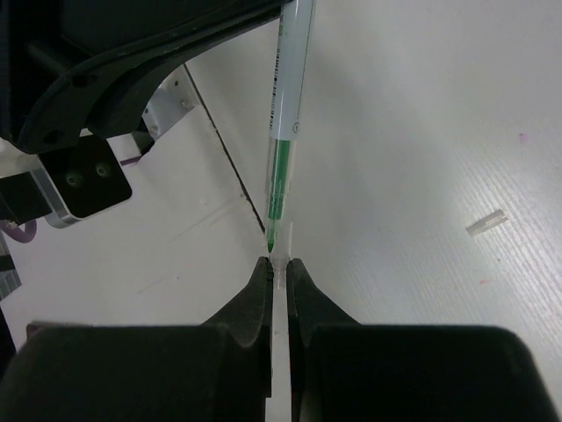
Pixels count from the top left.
Does the spot at pixel (399, 215) or the spot at pixel (104, 244) sit farther from the camera? Answer in a sentence.
The spot at pixel (104, 244) is more distant.

Which object has the greater depth, the spot at pixel (522, 177) or the spot at pixel (262, 254)? Answer in a sentence.
It would be the spot at pixel (262, 254).

Guess how far the spot at pixel (259, 14) is from the lens. Report lengths in inches. Answer in a sentence.
It's about 4.0 inches away.

